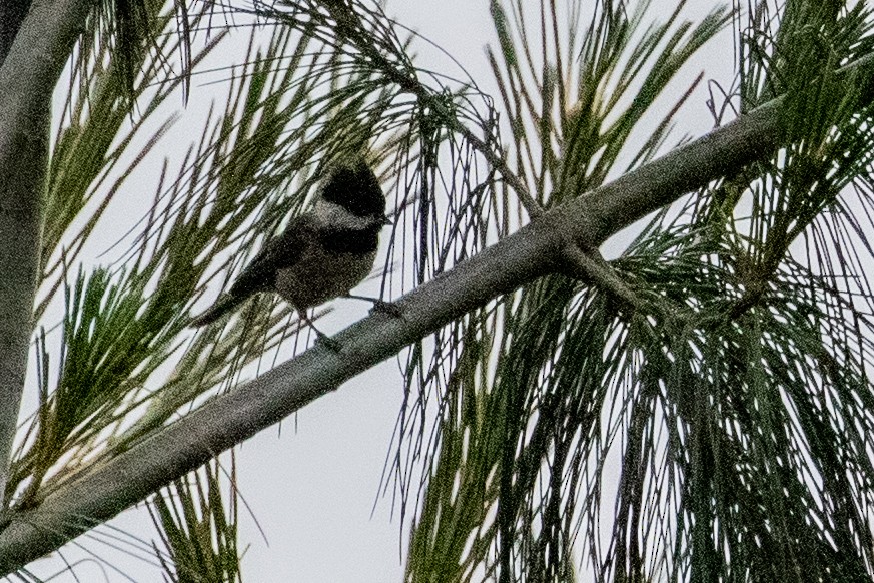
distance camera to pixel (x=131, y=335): 670 mm
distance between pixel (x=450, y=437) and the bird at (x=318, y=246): 210 mm
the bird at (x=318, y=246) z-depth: 883 mm
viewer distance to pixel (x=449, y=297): 640 mm
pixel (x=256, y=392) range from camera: 634 mm
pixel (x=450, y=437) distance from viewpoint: 693 mm
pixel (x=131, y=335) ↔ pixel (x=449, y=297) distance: 111 mm
